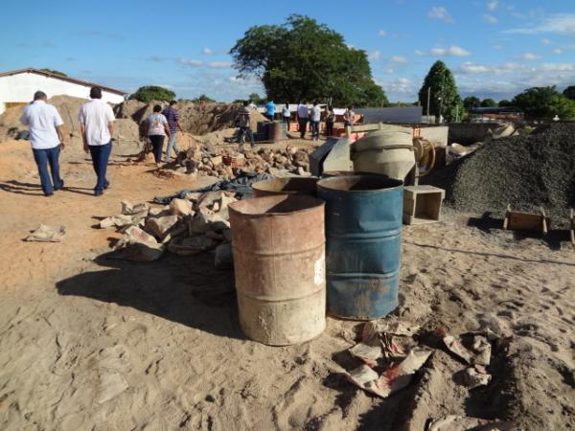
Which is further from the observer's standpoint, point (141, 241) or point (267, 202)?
point (141, 241)

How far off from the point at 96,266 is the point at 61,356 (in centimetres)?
168

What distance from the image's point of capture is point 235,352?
3.37 m

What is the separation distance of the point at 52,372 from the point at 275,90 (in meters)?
36.0

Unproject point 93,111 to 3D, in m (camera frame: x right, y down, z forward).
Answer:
(-3.21, -1.72, 7.16)

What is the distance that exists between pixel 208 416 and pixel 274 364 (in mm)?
633

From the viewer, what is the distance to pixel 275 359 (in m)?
3.29

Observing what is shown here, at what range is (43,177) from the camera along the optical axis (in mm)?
7414

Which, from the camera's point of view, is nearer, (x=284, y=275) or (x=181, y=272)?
(x=284, y=275)

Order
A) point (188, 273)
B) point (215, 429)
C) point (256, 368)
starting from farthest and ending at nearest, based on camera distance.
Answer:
point (188, 273), point (256, 368), point (215, 429)

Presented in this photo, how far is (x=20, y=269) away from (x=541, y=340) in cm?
514

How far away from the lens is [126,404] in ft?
9.48

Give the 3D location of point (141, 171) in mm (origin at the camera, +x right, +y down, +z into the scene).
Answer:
(-3569, -1065, 10570)

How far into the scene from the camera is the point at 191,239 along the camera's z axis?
209 inches

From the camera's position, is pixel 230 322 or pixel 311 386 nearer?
pixel 311 386

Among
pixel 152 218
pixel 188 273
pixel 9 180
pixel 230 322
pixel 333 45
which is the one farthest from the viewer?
pixel 333 45

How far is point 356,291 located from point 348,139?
3891 millimetres

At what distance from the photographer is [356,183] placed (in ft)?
13.5

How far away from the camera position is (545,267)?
16.5ft

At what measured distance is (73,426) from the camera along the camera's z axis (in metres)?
2.73

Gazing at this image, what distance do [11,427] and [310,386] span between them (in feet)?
6.36

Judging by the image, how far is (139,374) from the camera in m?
3.17

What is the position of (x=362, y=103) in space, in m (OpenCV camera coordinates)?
(7.03, -10.43, 40.44)
